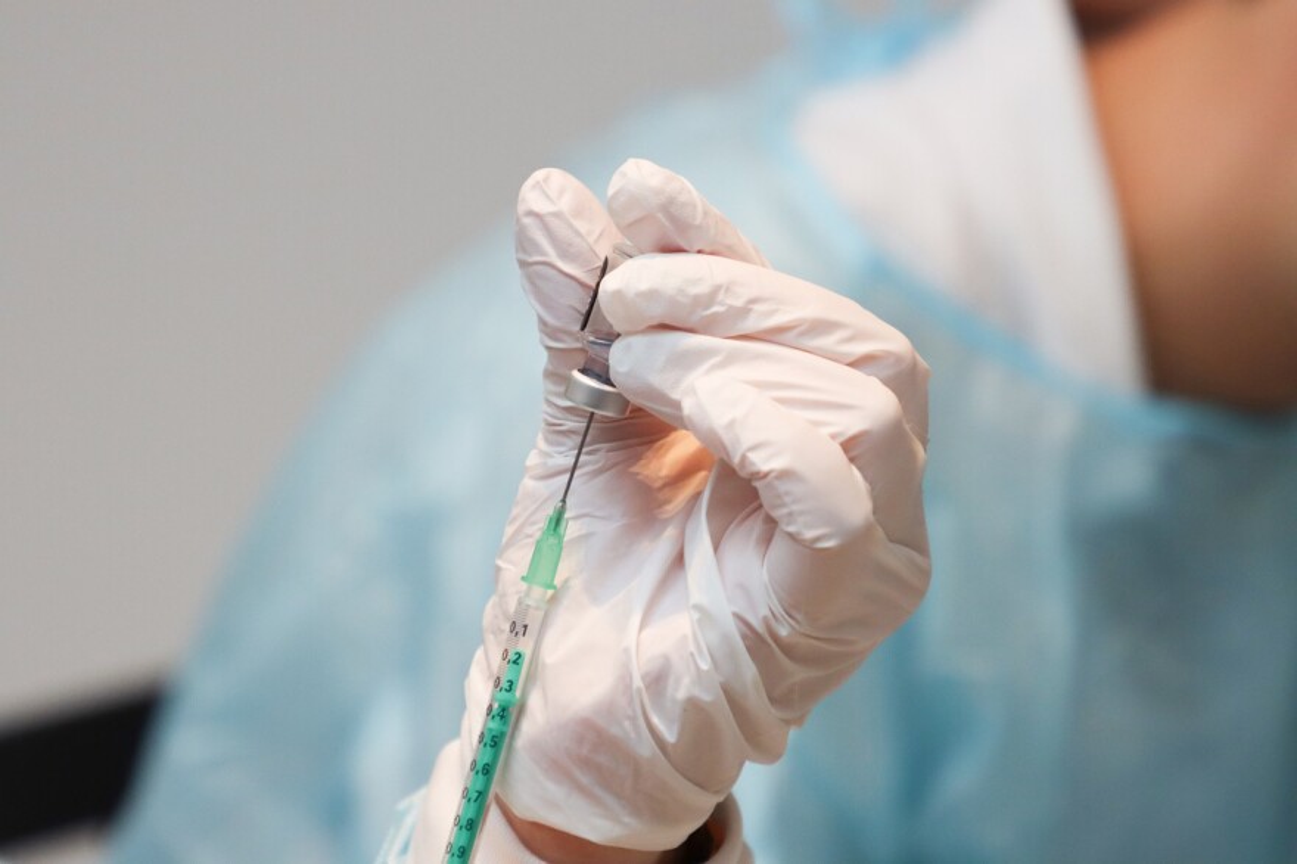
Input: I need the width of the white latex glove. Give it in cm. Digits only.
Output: 8.2
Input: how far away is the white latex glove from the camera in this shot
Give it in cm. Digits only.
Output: 42.4
